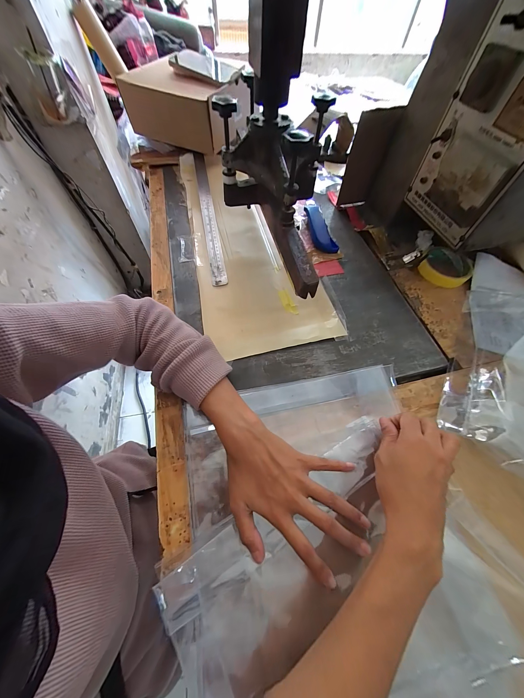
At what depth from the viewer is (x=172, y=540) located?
0.238m

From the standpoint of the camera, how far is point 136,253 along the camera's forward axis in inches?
49.18

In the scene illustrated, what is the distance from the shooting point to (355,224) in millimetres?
513

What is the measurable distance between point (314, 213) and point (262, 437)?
467 mm

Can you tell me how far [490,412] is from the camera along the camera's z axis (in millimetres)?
285

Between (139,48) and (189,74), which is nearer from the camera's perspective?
(189,74)

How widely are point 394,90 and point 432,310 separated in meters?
1.076

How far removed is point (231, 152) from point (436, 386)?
18.51 inches

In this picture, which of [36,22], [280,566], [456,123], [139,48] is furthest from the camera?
[139,48]

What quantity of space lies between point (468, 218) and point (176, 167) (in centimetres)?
65.0

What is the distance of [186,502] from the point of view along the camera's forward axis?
10.02 inches

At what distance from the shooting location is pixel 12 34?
620 mm

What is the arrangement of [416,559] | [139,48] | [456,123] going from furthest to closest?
[139,48]
[456,123]
[416,559]

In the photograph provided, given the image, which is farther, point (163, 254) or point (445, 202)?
point (163, 254)

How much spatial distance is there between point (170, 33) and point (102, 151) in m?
0.769

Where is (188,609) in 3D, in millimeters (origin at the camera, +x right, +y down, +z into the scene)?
(-65, 229, 200)

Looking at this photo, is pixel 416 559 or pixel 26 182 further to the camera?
pixel 26 182

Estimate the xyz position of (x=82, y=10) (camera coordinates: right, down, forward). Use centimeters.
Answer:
(-67.4, -127.3, 85.9)

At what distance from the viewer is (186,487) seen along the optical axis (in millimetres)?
262

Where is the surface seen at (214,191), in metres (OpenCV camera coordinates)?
(-0.137, -0.450, 0.653)

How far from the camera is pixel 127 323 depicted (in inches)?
10.77

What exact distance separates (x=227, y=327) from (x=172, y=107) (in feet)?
1.876

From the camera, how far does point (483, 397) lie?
298 millimetres
